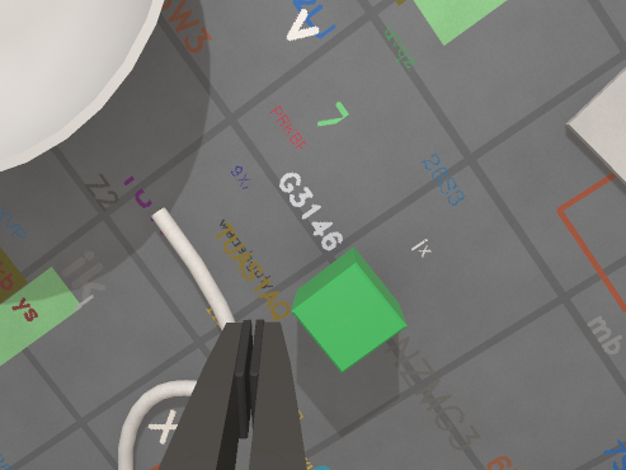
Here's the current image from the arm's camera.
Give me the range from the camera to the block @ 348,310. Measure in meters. 0.158 m
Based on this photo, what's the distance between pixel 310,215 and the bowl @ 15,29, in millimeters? 118 mm
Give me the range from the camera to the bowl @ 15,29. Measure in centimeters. 16.9 cm
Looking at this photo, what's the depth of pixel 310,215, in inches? 7.0 in
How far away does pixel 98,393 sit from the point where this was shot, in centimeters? 19.5 cm
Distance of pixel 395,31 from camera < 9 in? yep
